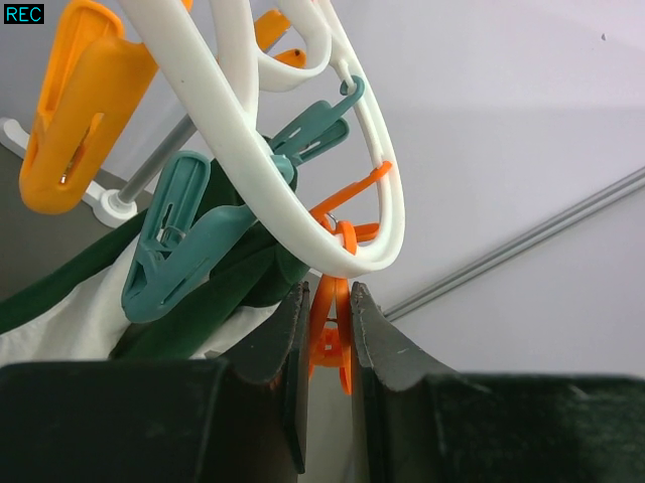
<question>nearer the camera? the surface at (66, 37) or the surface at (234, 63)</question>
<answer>surface at (234, 63)</answer>
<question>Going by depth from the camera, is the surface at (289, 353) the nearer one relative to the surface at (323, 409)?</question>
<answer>yes</answer>
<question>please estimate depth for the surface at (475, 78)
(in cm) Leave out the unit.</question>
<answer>63.0</answer>
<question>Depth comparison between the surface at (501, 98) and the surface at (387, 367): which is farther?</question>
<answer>surface at (501, 98)</answer>
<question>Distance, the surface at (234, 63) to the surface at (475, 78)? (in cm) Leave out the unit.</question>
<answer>62.6</answer>
